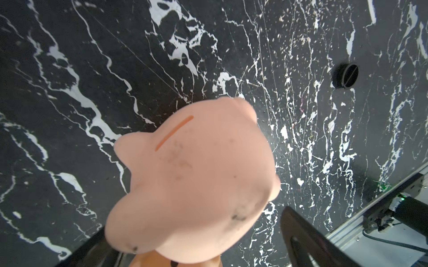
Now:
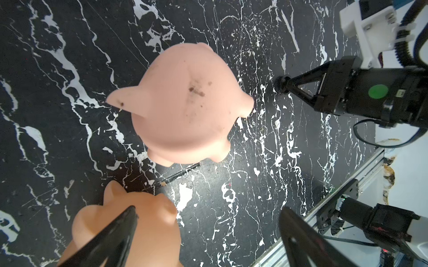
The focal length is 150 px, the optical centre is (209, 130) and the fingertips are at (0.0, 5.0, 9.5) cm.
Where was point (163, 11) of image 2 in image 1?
[188, 6]
